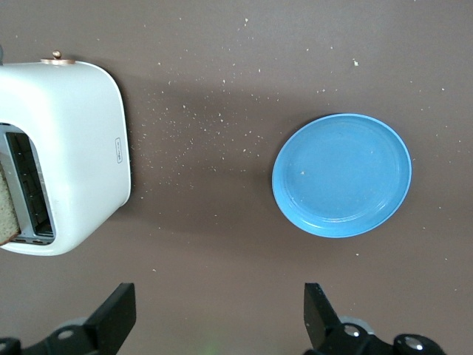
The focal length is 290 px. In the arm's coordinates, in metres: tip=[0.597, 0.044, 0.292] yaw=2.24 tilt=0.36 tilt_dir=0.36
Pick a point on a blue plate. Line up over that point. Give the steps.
Blue plate: at (341, 174)
Spot straight below the gripper: (253, 138)
Error right in the image ≈ 0.133 m
Error up in the image ≈ -0.051 m
Image right, in the arm's axes = (cos(yaw), sin(yaw)) = (cos(2.24), sin(2.24)) = (-0.620, 0.784)
Image up, in the arm's axes = (-sin(yaw), cos(yaw)) = (-0.784, -0.620)
Move = error right × image right + error up × image up = 0.133 × (-0.620, 0.784) + (-0.051) × (-0.784, -0.620) = (-0.042, 0.136) m
New position = tip + move = (0.597, 0.044) + (-0.042, 0.136) = (0.555, 0.180) m
Distance to move = √((-0.042)² + 0.136²) = 0.142 m
Lined up to begin with (within 0.02 m)? 0.142 ≥ 0.02, so no
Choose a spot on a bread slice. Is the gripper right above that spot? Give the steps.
Bread slice: at (7, 211)
Spot straight below the gripper: (253, 138)
Error right in the image ≈ -0.275 m
Error up in the image ≈ -0.041 m
Image right, in the arm's axes = (cos(yaw), sin(yaw)) = (cos(2.24), sin(2.24)) = (-0.620, 0.784)
Image up, in the arm's axes = (-sin(yaw), cos(yaw)) = (-0.784, -0.620)
Move = error right × image right + error up × image up = -0.275 × (-0.620, 0.784) + (-0.041) × (-0.784, -0.620) = (0.203, -0.190) m
New position = tip + move = (0.597, 0.044) + (0.203, -0.190) = (0.800, -0.146) m
Distance to move = √(0.203² + (-0.190)²) = 0.278 m
Lined up (within 0.02 m)? 0.278 ≥ 0.02, so no
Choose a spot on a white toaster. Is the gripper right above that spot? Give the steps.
White toaster: at (66, 155)
Spot straight below the gripper: (253, 138)
Error right in the image ≈ -0.195 m
Error up in the image ≈ 0.023 m (as if seen from straight overhead; perspective puts the point's pixel below the landing spot)
Image right, in the arm's axes = (cos(yaw), sin(yaw)) = (cos(2.24), sin(2.24)) = (-0.620, 0.784)
Image up, in the arm's axes = (-sin(yaw), cos(yaw)) = (-0.784, -0.620)
Move = error right × image right + error up × image up = -0.195 × (-0.620, 0.784) + 0.023 × (-0.784, -0.620) = (0.103, -0.167) m
New position = tip + move = (0.597, 0.044) + (0.103, -0.167) = (0.700, -0.123) m
Distance to move = √(0.103² + (-0.167)²) = 0.196 m
Lined up (within 0.02 m)? 0.196 ≥ 0.02, so no
